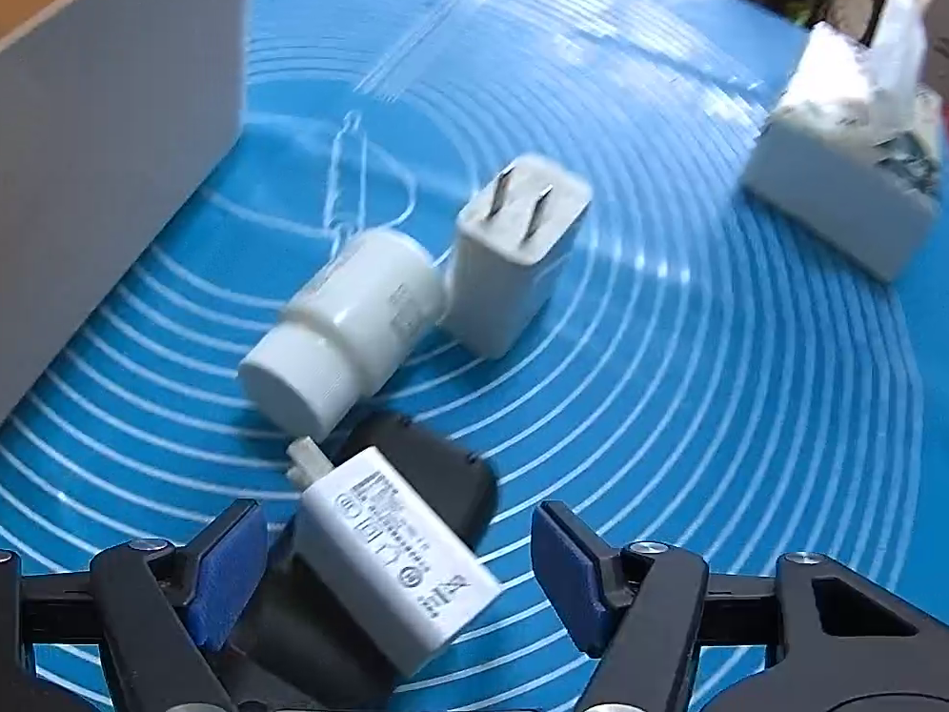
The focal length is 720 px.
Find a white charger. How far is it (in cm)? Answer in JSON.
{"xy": [516, 231], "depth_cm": 20.4}
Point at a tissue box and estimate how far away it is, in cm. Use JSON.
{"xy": [860, 183], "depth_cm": 26.3}
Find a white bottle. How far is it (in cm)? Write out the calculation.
Location: (336, 342)
Edges: (265, 414), (427, 252)
Size in the image = √((427 − 265)² + (414 − 252)²) = 229 px
Actual size ≈ 6.7 cm
Depth = focal length × actual size ÷ size in the image = 720 × 6.7 ÷ 229 = 21.1 cm
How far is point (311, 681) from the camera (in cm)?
15.7
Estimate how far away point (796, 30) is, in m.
0.428
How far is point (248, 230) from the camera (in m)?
0.258
